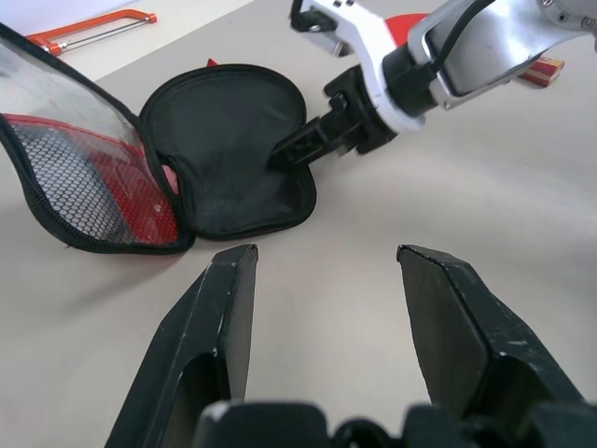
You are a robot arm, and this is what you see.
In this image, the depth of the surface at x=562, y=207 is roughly 11.8 inches.
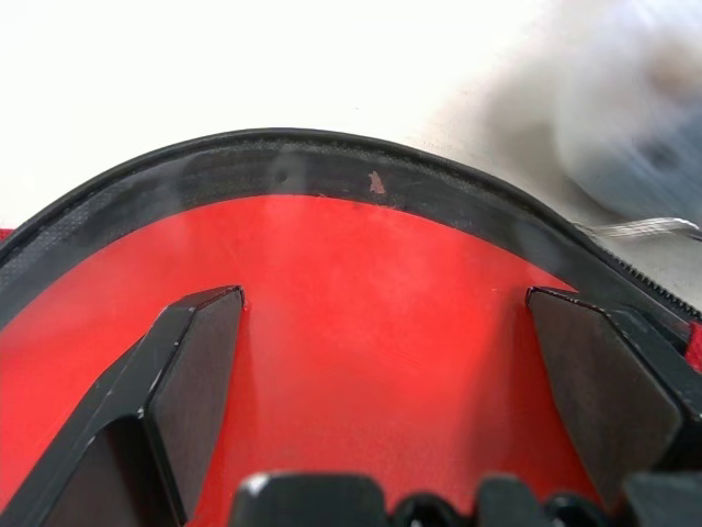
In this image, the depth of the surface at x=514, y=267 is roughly 4.2 inches.
